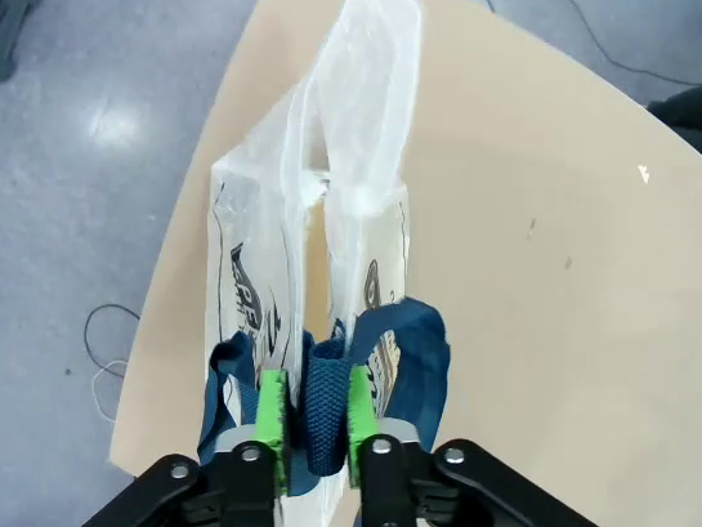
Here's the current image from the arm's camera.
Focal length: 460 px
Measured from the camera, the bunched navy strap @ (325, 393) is 0.13 meters away.
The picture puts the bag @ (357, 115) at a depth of 0.13 meters.
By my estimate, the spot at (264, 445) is 0.11 meters from the camera.
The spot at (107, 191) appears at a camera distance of 1.34 meters.
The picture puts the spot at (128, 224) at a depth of 1.36 meters.
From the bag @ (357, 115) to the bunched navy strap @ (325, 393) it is 0.08 meters.
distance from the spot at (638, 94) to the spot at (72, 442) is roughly 2.42 meters
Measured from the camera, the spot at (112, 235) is 1.36 meters away.
